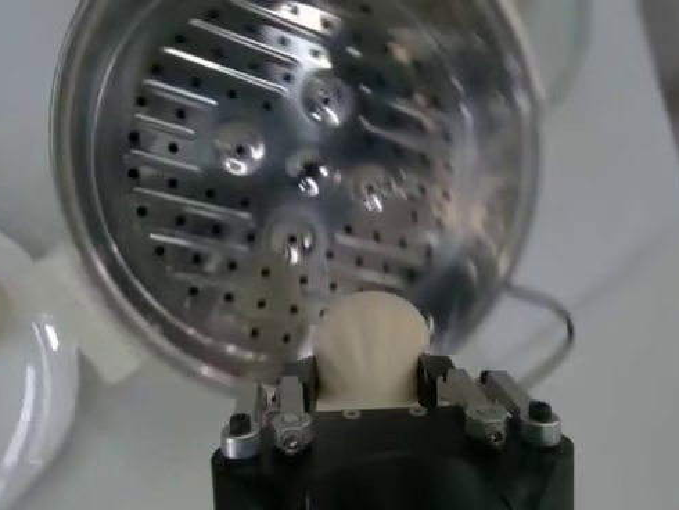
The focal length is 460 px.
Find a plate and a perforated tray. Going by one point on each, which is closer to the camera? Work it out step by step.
Plate: pixel (29, 416), depth ≈ 42.7 cm
Perforated tray: pixel (294, 180), depth ≈ 32.7 cm
Depths: 32.7 < 42.7
Closer: perforated tray
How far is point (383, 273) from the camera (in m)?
0.358
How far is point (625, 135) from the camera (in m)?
0.620
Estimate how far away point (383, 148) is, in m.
0.344
